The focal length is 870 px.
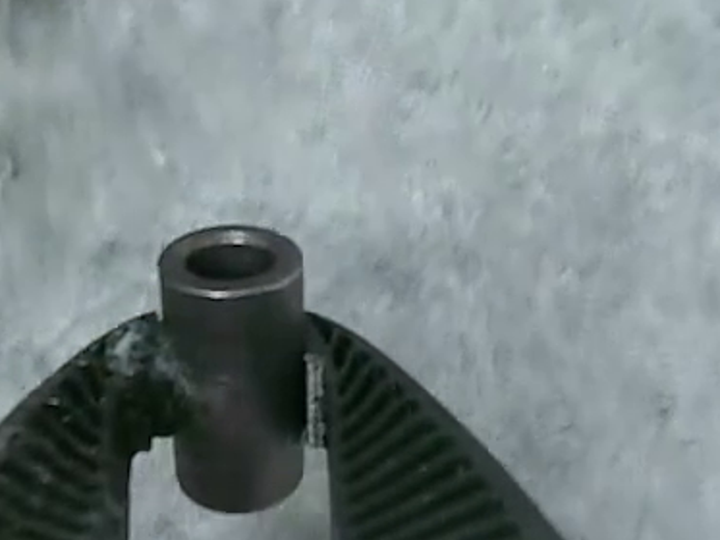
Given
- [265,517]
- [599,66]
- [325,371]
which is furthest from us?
[599,66]

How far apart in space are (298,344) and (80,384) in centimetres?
3.0

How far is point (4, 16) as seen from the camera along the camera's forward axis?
17.8 centimetres

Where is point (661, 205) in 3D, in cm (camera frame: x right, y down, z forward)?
(7.6, -1.7, 22.9)

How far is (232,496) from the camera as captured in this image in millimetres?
129

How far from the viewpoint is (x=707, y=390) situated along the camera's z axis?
0.218 m

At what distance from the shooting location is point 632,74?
0.781 ft

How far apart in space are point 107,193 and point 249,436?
0.247 ft

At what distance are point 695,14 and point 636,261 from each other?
82mm

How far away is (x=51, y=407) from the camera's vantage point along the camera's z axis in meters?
0.107

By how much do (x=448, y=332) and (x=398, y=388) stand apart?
0.082m

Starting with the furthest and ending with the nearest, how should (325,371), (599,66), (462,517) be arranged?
(599,66) > (325,371) > (462,517)

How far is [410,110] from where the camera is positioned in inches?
8.22

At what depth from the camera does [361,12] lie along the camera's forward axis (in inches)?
8.32

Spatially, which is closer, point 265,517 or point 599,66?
point 265,517

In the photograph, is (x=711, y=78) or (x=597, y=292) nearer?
(x=597, y=292)

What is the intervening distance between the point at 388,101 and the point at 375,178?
0.068ft

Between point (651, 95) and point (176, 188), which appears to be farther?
point (651, 95)

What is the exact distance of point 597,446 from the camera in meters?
0.203

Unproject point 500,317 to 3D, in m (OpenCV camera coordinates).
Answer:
(0.032, 0.011, 0.203)

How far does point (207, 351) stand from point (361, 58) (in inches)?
4.41

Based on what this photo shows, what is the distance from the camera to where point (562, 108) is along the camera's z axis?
226mm

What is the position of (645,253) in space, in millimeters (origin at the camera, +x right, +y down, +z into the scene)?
(70, -4, 223)
